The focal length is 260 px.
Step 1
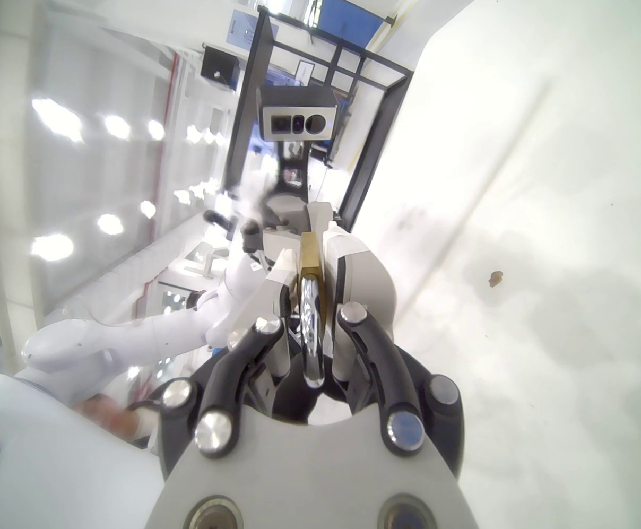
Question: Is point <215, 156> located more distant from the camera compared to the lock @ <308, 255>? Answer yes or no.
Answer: Yes.

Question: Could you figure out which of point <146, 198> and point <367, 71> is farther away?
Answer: point <146, 198>

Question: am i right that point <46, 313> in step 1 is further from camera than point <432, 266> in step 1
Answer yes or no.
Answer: Yes.

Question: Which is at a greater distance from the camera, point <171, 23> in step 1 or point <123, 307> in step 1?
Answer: point <123, 307> in step 1

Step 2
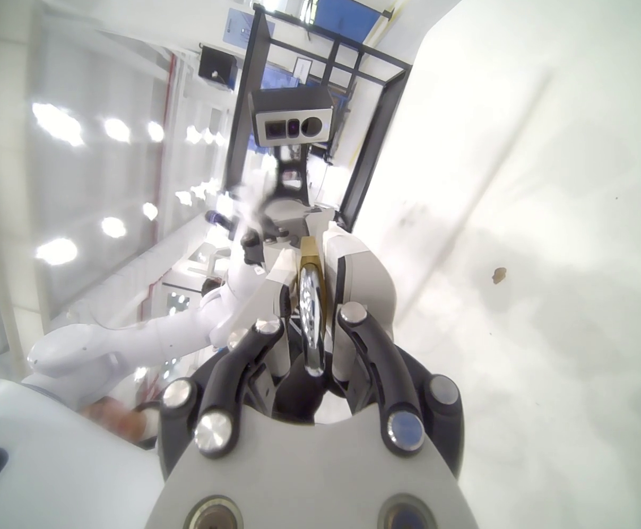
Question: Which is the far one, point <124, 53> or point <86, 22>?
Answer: point <124, 53>

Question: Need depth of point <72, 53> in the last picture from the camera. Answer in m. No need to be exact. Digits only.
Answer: 2.8

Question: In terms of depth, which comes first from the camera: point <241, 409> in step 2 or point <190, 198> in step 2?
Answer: point <241, 409> in step 2

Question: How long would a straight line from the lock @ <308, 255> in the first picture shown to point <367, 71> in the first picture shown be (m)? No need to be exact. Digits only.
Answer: 4.1

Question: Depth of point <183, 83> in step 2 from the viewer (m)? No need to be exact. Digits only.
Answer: 4.2

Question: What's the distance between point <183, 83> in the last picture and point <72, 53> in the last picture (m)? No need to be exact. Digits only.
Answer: 1.7

